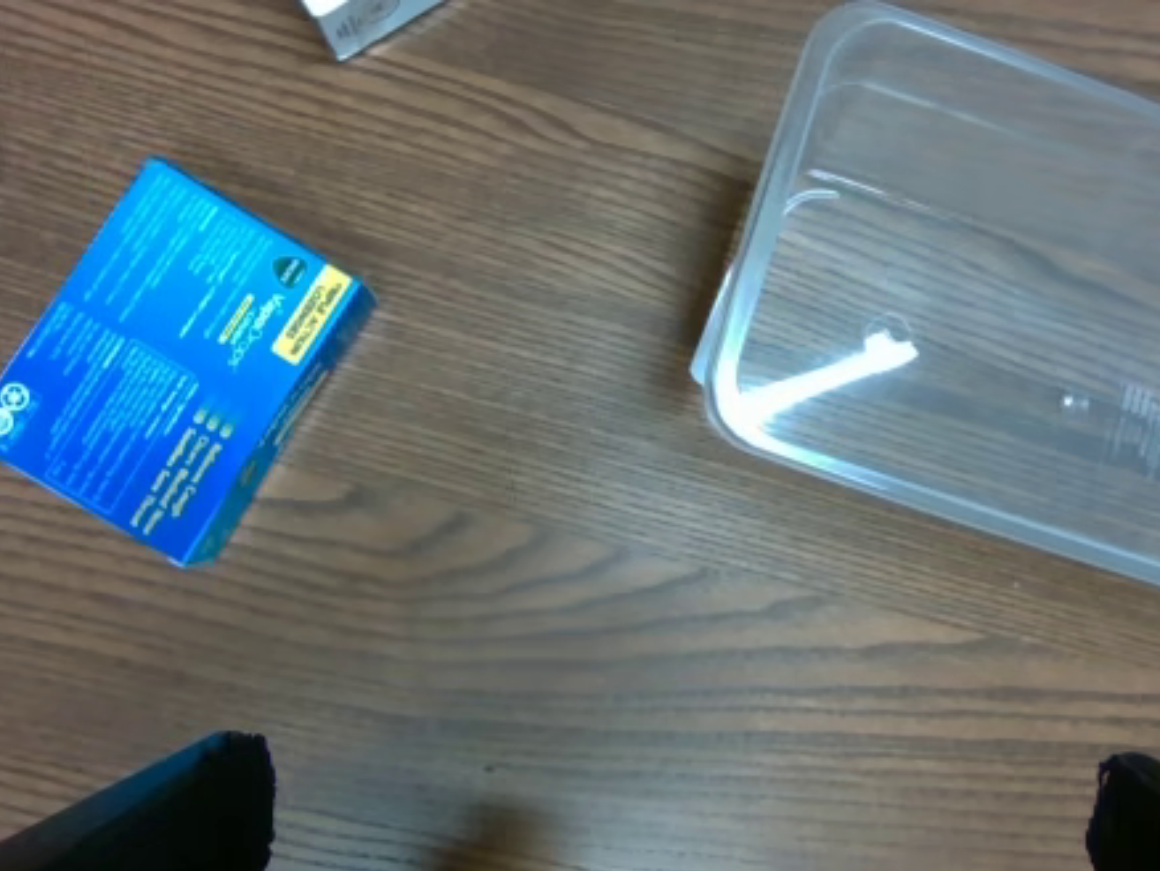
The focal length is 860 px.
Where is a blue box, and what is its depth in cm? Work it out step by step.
Position in the image: (202, 321)
Endpoints: (83, 506), (260, 223)
Size in the image = √((260 − 83)² + (506 − 223)²) = 334 px
Real size ≈ 10.9 cm
Distance from the camera = focal length × real size ÷ size in the image = 860 × 10.9 ÷ 334 = 28.1 cm
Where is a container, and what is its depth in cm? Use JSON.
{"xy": [1089, 329], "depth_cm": 35.1}
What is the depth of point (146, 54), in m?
0.307
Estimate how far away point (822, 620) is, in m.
0.336
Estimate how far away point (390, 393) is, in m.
0.317
